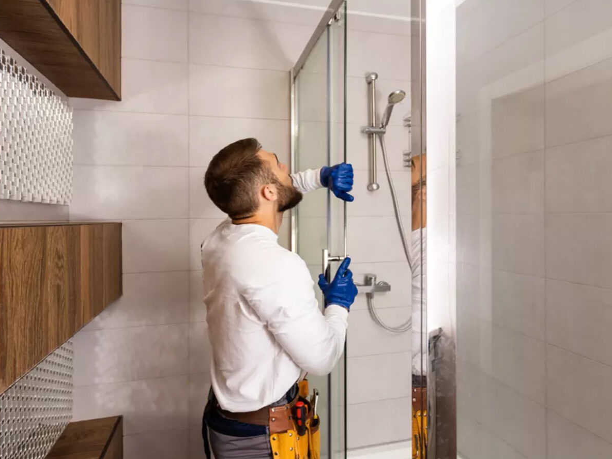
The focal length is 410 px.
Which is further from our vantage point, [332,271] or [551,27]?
[332,271]

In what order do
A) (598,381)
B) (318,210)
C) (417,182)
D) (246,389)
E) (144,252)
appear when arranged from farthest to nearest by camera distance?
(144,252) → (318,210) → (246,389) → (417,182) → (598,381)

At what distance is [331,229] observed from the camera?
1297mm

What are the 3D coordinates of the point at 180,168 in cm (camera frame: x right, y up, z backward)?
(-54, 26, -176)

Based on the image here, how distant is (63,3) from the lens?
1042mm

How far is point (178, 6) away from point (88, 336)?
56.5 inches

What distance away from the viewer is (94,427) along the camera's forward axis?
5.35 feet

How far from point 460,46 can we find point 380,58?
60 cm

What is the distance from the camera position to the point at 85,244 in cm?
127

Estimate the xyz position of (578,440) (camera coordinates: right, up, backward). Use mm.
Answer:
(389, -302, -578)

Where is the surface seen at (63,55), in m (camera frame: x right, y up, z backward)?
(-0.74, 0.53, -1.25)

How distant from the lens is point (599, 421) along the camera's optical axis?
0.56m

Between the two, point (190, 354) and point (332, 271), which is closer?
point (332, 271)

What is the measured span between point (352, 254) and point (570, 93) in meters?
0.85

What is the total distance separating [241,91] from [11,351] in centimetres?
137

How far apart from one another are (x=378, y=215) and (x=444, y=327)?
2.32 ft

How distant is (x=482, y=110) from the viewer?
661 millimetres

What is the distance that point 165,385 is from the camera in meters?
1.75

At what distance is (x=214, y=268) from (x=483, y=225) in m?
0.75

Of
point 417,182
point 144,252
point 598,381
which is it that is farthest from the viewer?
point 144,252

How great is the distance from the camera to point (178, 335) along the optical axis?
69.6 inches

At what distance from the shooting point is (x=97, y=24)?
4.41 ft
